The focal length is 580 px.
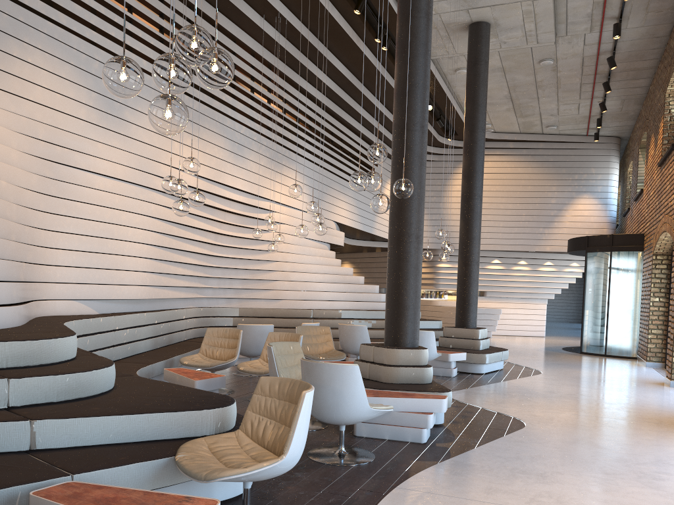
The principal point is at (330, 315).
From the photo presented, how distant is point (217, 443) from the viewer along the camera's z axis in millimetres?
3290

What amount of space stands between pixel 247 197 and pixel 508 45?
5.75 m

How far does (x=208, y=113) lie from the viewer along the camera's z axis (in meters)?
8.56

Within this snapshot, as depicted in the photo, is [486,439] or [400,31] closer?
[486,439]

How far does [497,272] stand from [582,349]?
545 centimetres

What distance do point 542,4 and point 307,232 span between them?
585cm

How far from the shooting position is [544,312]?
757 inches

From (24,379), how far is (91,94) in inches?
172

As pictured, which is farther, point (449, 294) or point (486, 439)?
point (449, 294)

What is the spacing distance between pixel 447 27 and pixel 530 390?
6.56 m

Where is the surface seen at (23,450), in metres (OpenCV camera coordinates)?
(-1.60, 0.71, 3.03)

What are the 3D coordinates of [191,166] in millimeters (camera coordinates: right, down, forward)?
(-1301, -1404, 5455)

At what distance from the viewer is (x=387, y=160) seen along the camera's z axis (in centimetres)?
1688

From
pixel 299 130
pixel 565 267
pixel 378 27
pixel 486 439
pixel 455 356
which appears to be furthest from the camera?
pixel 565 267

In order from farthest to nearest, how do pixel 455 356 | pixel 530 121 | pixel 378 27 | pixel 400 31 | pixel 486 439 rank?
1. pixel 530 121
2. pixel 378 27
3. pixel 455 356
4. pixel 400 31
5. pixel 486 439

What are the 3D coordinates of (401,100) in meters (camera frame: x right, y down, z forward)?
(0.75, -2.24, 6.05)

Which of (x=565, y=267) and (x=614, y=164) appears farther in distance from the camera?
(x=565, y=267)

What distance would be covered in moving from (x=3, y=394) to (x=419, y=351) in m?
3.88

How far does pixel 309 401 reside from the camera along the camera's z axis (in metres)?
3.03

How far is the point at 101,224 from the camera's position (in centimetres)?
670

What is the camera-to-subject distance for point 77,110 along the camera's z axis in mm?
6302

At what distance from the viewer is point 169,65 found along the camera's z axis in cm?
240

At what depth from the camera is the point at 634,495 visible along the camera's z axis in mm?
3820
